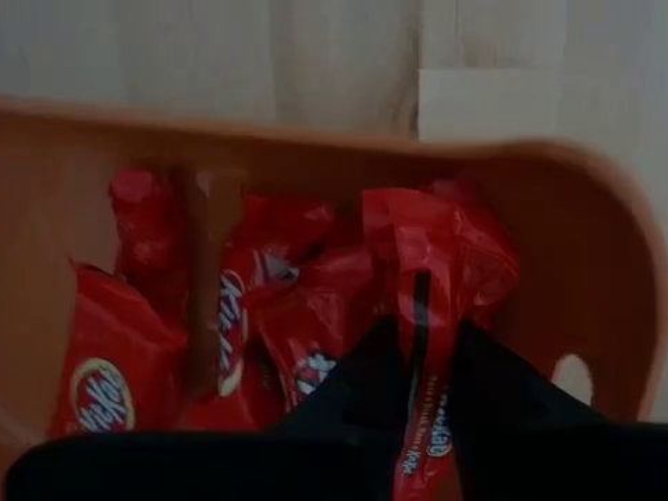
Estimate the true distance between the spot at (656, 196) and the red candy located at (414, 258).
11.5 centimetres

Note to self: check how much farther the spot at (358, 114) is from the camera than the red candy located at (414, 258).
5.7 centimetres

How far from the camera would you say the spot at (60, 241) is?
16.0 centimetres

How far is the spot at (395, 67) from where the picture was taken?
14.3 centimetres

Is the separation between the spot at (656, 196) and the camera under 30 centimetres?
yep

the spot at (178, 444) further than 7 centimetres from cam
nope

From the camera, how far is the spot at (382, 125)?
14.8 centimetres

